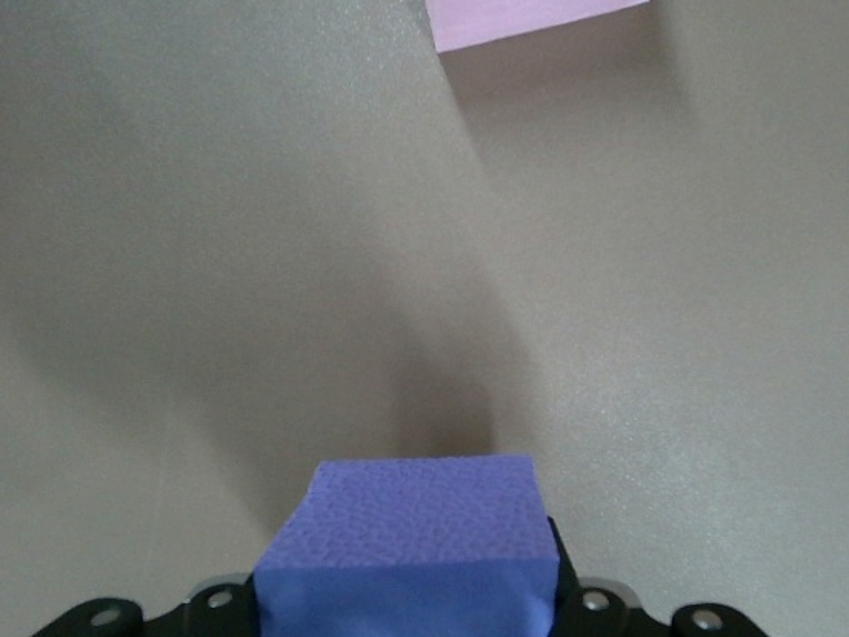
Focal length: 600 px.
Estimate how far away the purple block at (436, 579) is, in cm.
11.6
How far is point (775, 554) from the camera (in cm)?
19.5
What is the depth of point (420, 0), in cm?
17.1
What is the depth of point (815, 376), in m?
0.187
